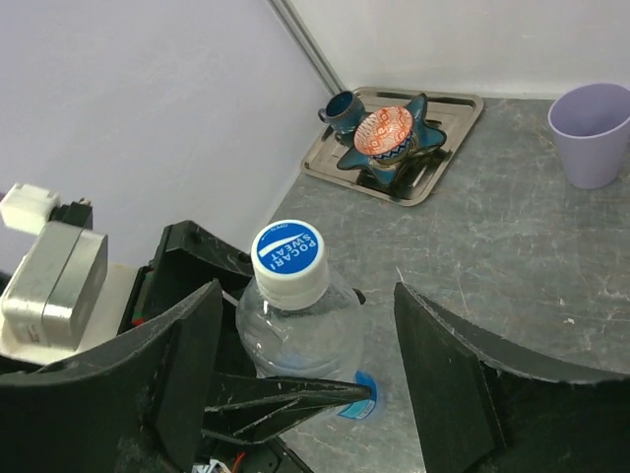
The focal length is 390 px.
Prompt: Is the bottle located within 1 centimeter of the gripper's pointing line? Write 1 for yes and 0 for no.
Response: 0

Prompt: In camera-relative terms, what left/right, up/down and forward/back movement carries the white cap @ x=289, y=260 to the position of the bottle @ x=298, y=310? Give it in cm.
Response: right: 0.3 centimeters, down: 2.4 centimeters, forward: 2.1 centimeters

